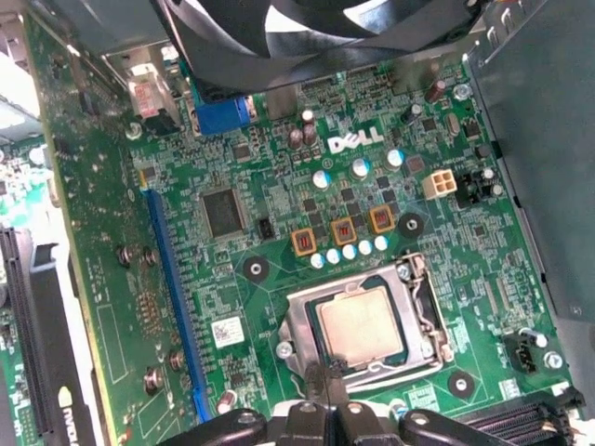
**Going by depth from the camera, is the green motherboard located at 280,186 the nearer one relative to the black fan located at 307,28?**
No.

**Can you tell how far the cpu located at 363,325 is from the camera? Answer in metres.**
Roughly 0.161 m.

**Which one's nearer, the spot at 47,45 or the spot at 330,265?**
The spot at 47,45.

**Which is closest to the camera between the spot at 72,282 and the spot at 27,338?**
The spot at 72,282.

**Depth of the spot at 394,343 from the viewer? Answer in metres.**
Roughly 0.161 m.

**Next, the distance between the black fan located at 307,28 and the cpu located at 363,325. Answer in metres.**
Roughly 0.119 m.

